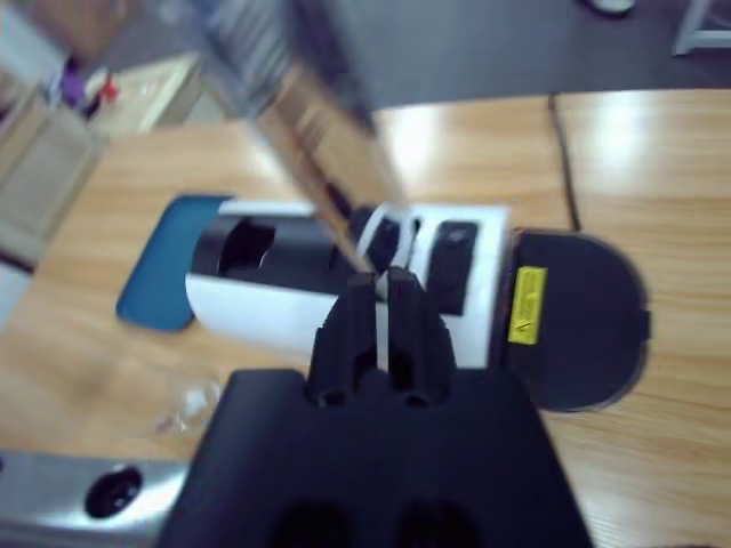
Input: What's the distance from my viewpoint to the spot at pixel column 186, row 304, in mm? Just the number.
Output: 495
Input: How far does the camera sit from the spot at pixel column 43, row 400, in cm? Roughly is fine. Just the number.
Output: 52
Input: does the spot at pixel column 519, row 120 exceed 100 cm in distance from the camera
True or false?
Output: False
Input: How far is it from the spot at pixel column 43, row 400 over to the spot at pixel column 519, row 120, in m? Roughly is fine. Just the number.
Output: 0.81
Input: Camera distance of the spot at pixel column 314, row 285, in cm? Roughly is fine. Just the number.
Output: 18
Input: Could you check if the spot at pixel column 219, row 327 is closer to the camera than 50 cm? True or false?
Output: True
